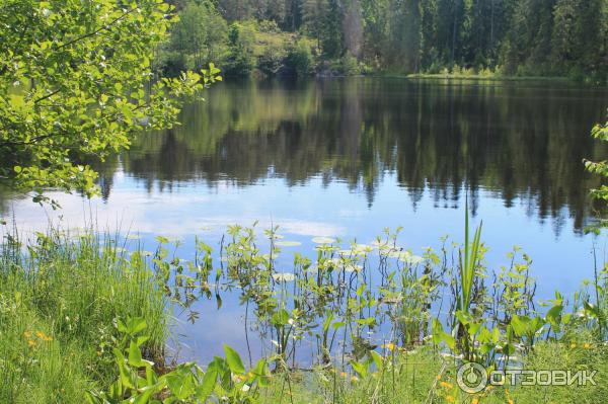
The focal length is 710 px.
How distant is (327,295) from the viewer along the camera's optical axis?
11.6 meters

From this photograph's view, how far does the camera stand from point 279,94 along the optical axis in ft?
248

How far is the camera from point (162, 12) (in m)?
8.89

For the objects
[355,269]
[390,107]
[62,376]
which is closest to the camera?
[62,376]

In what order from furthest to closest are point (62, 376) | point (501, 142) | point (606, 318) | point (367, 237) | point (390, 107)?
point (390, 107) > point (501, 142) > point (367, 237) > point (606, 318) > point (62, 376)

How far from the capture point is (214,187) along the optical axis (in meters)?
23.1

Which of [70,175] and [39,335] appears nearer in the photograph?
[39,335]

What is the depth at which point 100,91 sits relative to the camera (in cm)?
862

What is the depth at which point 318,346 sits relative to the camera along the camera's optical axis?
9.11 meters

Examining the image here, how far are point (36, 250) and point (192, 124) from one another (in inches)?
1293

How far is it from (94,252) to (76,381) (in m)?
3.27

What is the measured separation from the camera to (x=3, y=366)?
5.69 meters

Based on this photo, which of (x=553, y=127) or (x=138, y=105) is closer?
(x=138, y=105)

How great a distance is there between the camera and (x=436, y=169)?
1097 inches

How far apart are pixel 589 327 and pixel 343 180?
17.3 meters

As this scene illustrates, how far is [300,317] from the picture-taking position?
10.6 meters

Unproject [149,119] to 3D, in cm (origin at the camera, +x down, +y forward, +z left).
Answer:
(-112, 979, 212)

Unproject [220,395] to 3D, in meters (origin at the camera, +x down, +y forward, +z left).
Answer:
(1.32, 4.87, 0.57)

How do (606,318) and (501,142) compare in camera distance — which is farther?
(501,142)

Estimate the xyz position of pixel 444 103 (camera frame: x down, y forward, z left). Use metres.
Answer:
(-8.13, 59.16, -11.61)

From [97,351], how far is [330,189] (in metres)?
16.7

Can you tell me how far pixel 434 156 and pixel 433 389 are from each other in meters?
26.4

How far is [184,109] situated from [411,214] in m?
37.6
